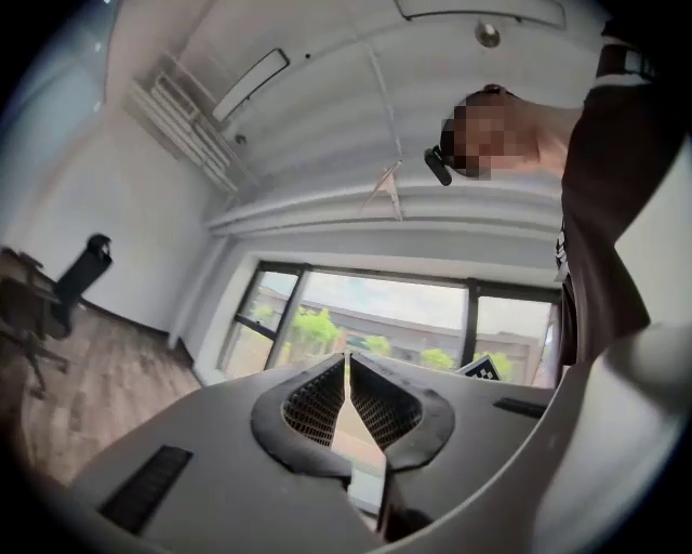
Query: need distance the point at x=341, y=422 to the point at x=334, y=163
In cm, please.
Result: Around 292 centimeters.
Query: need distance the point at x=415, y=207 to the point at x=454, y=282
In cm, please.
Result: Around 71 centimeters.
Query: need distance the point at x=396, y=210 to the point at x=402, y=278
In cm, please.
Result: Around 62 centimeters.
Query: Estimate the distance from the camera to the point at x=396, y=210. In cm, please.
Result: Maybe 103 centimeters.
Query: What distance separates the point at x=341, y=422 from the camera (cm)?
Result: Roughly 107 centimeters from the viewpoint.
